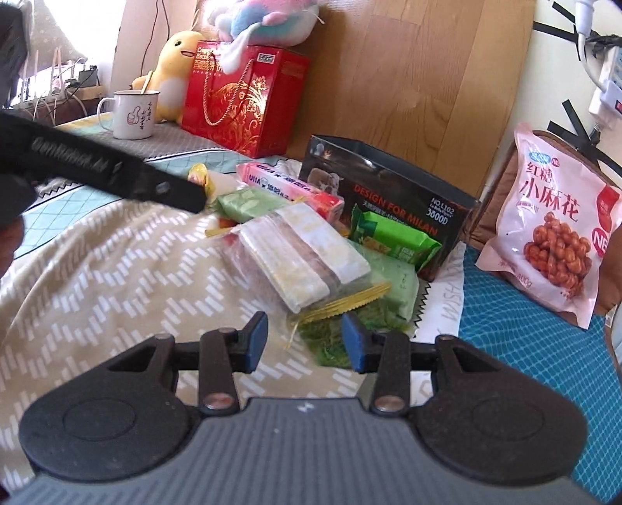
The depth of the spot at (x=445, y=117) exceeds that of the spot at (x=360, y=202) by 7.4 cm.
From where the picture was taken, the spot at (x=402, y=14) is about 33.3 cm away.
The spot at (x=140, y=269) lies at roughly 19.0 cm from the camera.
